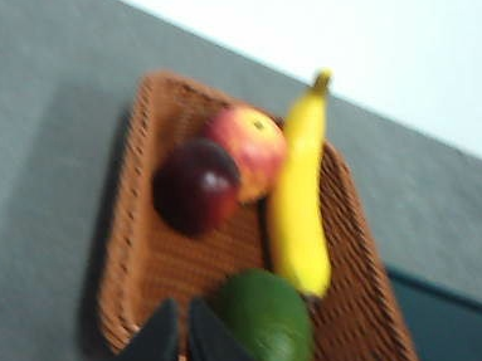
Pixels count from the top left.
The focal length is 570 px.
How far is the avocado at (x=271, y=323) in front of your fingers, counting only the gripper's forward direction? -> 6.1 in
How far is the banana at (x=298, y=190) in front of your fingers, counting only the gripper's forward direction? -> 11.9 in
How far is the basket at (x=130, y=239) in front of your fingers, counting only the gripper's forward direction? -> 6.7 in
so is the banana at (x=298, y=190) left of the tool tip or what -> nope
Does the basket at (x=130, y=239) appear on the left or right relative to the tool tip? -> left
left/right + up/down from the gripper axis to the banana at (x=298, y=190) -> right by 3.5 in, then down by 3.6 in
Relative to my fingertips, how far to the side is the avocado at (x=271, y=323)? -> right by 1.8 in
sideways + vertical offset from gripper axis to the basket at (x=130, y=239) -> left by 1.2 in, then down by 2.7 in
